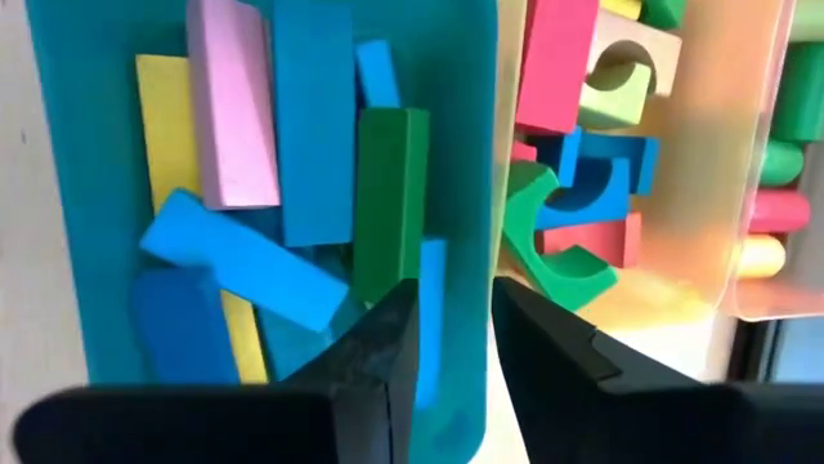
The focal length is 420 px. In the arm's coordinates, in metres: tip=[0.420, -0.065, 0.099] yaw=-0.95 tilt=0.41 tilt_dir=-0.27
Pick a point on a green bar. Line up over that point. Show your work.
Green bar: pixel (385, 193)
Spot straight below the gripper: (392, 265)
Offset right in the picture ≈ -0.002 m
Offset up in the picture ≈ 0.027 m
Picture right, in the arm's axes = (cos(yaw), sin(yaw)) = (cos(-0.95), sin(-0.95)) = (0.582, -0.813)
Picture up, in the arm's axes = (-sin(yaw), cos(yaw)) = (0.813, 0.582)
Move = offset right · picture right + offset up · picture up = -0.002 · (0.582, -0.813) + 0.027 · (0.813, 0.582) = (0.021, 0.017) m
New position = tip + move = (0.420, -0.065) + (0.021, 0.017) = (0.441, -0.048) m
Length of the move = √(0.021² + 0.017²) = 0.027 m
Lined up already (within 0.02 m)? 0.027 ≥ 0.02, so no
